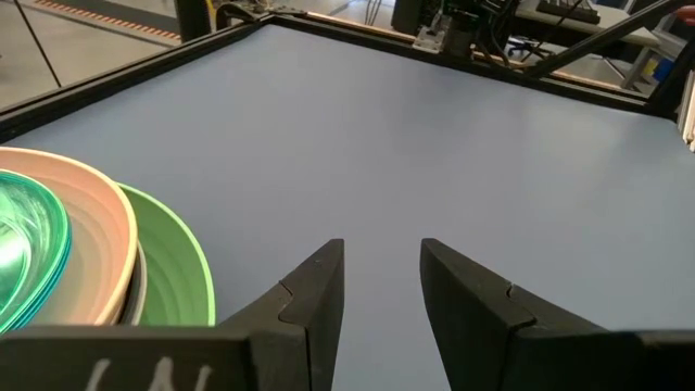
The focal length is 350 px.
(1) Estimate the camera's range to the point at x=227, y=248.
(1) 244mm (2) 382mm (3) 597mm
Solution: 1
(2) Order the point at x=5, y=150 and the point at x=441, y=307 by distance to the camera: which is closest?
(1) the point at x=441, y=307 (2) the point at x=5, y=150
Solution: 1
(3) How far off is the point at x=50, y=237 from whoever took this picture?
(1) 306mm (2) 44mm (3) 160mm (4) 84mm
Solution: 3
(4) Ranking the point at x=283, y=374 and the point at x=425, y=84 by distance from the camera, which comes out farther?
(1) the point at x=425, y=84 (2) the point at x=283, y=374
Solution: 1
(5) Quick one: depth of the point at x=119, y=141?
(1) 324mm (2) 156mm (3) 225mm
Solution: 1
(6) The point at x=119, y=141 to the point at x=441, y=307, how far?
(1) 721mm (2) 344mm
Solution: 2
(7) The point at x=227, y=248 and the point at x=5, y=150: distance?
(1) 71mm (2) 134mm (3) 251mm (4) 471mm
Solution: 2
